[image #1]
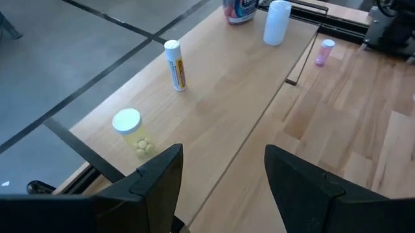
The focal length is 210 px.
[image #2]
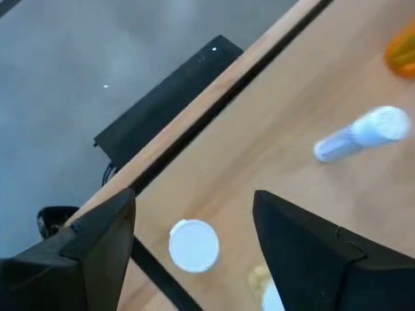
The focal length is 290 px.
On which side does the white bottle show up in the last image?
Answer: right
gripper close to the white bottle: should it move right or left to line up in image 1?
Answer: right
